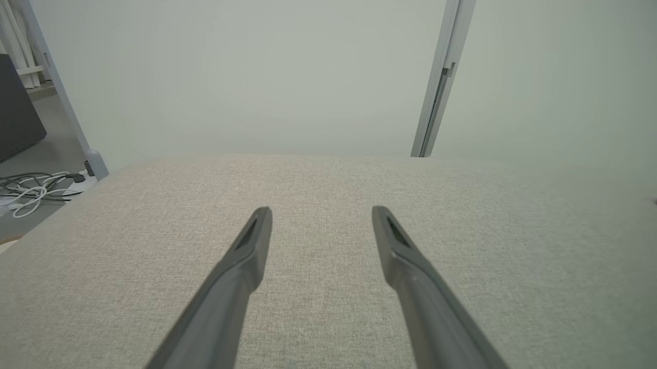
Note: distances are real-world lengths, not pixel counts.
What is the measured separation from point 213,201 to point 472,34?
26.30 inches

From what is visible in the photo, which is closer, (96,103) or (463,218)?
(463,218)

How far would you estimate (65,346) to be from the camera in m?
0.162

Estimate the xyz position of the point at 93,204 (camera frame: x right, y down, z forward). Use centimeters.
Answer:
(-29.2, 3.2, 31.0)

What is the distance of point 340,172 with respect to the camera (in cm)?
38.1

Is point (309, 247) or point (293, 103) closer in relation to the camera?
point (309, 247)

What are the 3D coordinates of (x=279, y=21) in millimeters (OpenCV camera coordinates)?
(-103, -349, 553)

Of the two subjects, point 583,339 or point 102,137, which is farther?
point 102,137

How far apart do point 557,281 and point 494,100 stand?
0.590 meters

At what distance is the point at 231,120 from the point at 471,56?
627mm

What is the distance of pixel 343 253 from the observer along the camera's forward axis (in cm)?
23.6

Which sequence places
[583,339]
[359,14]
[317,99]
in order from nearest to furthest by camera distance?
[583,339], [359,14], [317,99]

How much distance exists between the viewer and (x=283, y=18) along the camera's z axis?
1.809 feet

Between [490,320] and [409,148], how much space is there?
1.929ft

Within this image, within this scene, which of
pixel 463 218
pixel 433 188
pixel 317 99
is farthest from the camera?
pixel 317 99

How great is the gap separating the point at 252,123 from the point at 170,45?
248mm

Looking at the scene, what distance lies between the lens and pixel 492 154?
0.740 meters

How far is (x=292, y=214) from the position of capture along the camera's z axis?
0.935ft

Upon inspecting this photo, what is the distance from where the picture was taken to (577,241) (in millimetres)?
257

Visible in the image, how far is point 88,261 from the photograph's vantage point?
0.227 meters

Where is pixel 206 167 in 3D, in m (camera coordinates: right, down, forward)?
(-0.186, -0.017, 0.393)

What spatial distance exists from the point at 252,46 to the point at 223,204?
0.437m

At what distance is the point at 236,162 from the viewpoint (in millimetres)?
416
